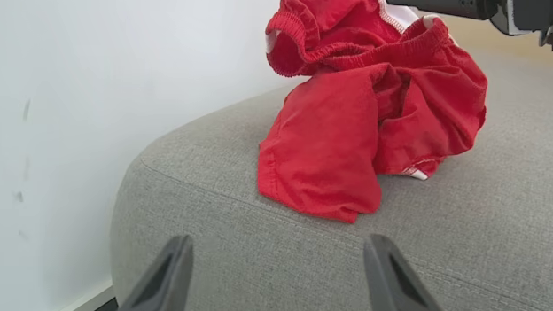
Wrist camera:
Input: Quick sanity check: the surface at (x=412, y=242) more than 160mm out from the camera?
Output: Yes
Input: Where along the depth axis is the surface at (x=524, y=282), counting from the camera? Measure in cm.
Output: About 29.7cm
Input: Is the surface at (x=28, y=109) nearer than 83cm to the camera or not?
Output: Yes
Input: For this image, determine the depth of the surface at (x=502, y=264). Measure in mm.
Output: About 307mm
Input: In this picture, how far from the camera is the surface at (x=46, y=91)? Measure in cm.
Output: About 49.1cm
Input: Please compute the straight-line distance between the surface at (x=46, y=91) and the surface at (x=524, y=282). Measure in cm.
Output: About 50.5cm
